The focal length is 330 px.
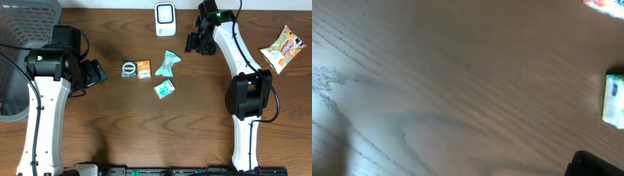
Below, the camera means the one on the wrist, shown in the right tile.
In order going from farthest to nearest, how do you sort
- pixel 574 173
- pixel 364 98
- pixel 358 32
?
pixel 364 98 → pixel 358 32 → pixel 574 173

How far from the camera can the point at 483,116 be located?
1.189 feet

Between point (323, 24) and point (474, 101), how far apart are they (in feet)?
0.56

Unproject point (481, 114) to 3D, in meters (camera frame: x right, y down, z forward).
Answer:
(0.012, 0.027, 0.361)

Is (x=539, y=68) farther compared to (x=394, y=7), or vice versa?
(x=539, y=68)

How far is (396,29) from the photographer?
31.3 cm

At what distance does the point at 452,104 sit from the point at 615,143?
0.19 metres

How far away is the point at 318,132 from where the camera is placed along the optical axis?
0.33 meters

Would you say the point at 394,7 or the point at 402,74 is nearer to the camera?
the point at 394,7

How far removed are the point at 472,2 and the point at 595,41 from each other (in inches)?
5.28

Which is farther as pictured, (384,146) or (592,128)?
(592,128)

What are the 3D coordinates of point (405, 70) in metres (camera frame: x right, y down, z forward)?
(-0.063, -0.017, 0.328)

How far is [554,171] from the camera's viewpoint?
40.2 centimetres

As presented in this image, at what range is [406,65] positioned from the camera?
0.33m

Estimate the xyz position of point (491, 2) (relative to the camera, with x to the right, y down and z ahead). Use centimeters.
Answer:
(2.2, -8.3, 32.5)

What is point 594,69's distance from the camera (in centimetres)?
37.2

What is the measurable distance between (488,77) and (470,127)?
5.8 cm

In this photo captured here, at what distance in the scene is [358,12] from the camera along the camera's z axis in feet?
0.98

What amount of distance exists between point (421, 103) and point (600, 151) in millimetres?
210

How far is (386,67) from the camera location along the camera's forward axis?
323mm

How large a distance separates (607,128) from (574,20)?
12.8 cm

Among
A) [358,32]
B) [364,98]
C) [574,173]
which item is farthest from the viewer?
[364,98]

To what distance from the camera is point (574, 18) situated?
1.146 ft
